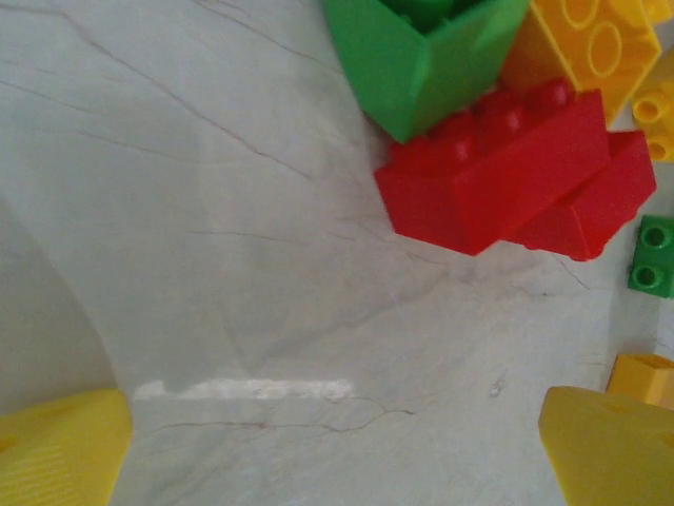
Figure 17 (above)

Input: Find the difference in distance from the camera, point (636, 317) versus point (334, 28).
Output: 8.8 centimeters
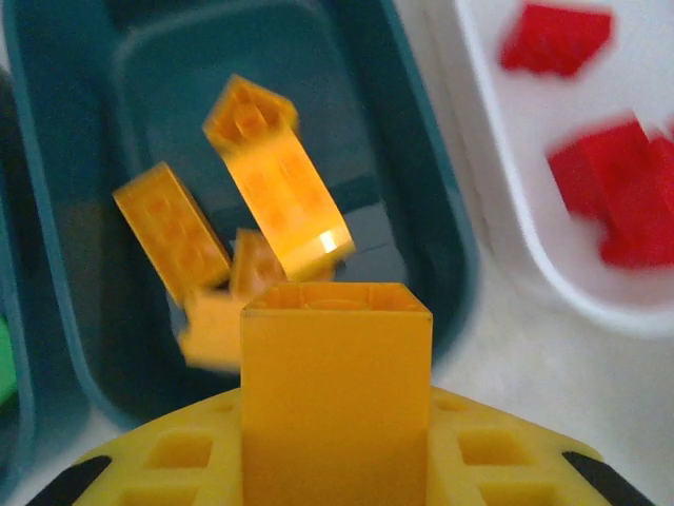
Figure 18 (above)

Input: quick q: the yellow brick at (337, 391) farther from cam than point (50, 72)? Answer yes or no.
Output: No
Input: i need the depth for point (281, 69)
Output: 23.9 centimeters
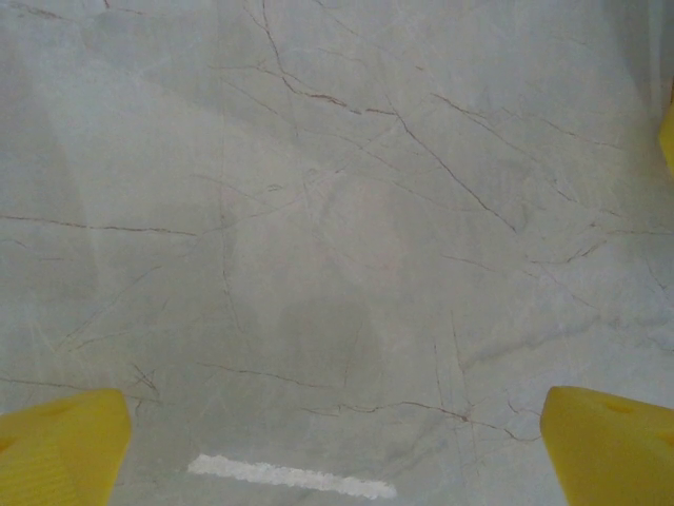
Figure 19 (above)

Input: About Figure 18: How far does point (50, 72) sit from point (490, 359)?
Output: 25.8 centimeters
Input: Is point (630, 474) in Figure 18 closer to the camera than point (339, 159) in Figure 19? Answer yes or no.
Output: No
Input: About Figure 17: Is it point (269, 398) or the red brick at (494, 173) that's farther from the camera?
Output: Point (269, 398)
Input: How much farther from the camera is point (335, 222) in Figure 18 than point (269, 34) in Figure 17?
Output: 7.5 centimeters
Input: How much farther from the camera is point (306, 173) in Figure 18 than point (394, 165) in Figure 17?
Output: 6.4 centimeters
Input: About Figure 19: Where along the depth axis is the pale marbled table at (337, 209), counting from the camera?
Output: 12.2 centimeters
